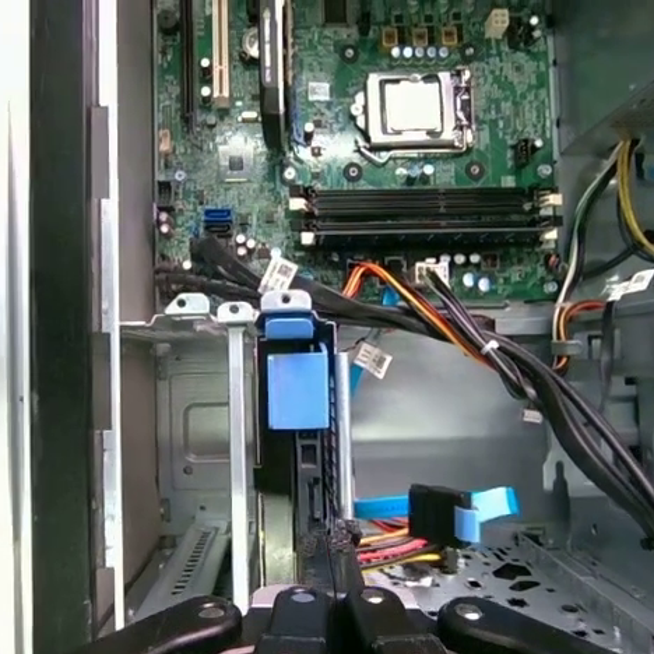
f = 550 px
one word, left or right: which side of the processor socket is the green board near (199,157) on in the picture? left
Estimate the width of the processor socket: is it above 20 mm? yes
